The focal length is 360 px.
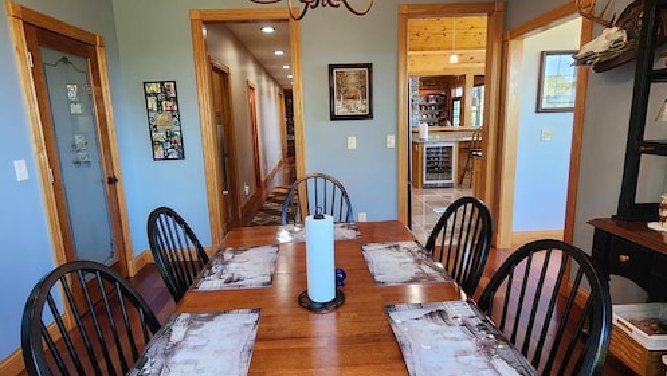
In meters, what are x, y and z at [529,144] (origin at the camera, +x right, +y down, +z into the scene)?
(1.82, -0.41, 3.39)

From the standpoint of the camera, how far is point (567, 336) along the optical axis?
6.98 ft

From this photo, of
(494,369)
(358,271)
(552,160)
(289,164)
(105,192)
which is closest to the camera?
(494,369)

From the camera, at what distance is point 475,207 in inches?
64.7

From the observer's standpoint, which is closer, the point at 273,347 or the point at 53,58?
the point at 273,347

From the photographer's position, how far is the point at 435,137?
20.6 ft

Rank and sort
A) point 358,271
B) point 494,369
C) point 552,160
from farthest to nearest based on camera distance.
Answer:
point 552,160 > point 358,271 > point 494,369

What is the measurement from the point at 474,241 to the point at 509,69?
2.29m

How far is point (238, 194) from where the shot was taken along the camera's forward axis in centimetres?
471

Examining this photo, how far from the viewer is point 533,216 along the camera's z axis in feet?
11.8

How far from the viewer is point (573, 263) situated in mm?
2885

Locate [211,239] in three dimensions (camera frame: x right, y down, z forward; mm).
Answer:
(-1174, 494, 3436)

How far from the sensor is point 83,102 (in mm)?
2690

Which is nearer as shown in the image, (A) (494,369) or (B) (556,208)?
(A) (494,369)

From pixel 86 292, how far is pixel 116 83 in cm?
260

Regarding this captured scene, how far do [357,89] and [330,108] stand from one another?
29 cm

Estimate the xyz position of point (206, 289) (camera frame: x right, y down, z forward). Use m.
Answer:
(-0.46, 0.37, 1.30)

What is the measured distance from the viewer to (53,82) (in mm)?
2357

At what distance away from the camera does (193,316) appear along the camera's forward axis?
1126 mm

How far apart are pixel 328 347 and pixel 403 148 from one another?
2.61 metres

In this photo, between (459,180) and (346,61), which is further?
(459,180)

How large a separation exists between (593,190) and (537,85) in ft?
4.37

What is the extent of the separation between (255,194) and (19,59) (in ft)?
14.5
